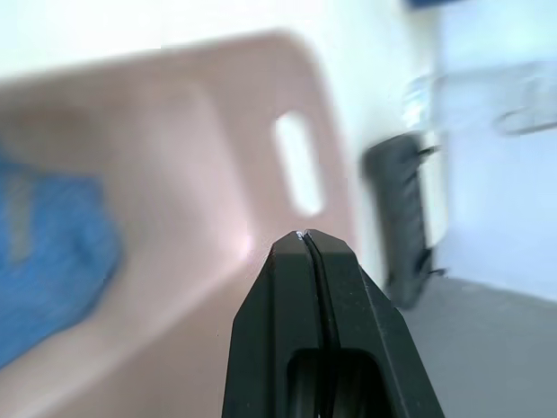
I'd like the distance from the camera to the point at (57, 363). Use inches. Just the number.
7.6
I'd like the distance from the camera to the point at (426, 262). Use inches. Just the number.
17.6
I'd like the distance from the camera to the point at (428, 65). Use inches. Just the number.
18.6
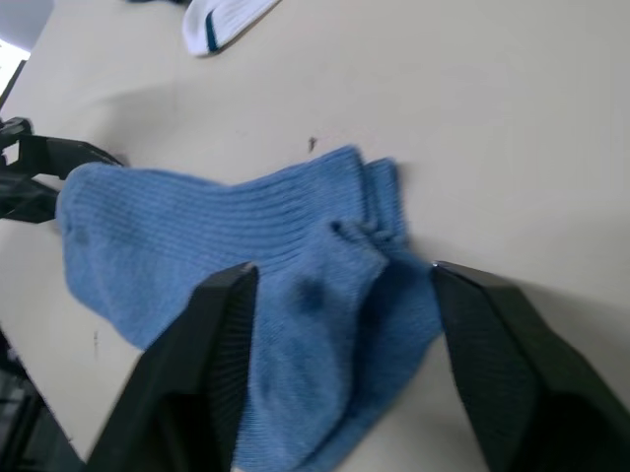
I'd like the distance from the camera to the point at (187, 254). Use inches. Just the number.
7.0
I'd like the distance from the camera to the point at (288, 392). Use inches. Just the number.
4.5
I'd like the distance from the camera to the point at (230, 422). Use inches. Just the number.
2.9
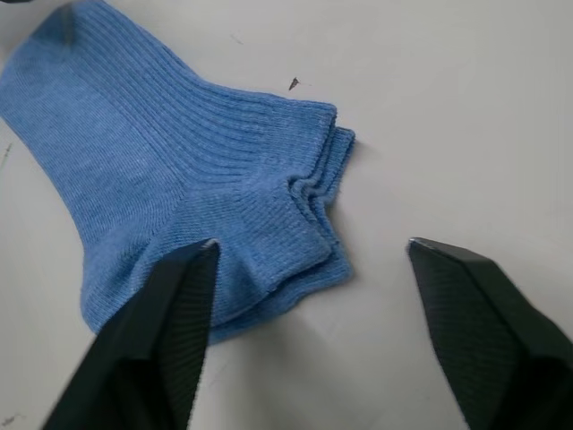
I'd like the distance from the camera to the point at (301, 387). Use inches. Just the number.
3.7
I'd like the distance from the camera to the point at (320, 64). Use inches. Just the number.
5.6
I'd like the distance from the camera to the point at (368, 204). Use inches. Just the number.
4.3
